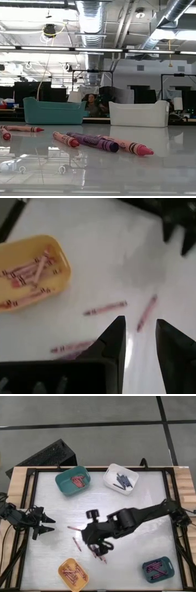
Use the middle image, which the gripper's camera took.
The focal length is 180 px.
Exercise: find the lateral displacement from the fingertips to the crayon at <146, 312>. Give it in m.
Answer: right: 0.036 m
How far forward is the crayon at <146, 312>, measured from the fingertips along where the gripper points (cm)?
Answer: 26.3 cm
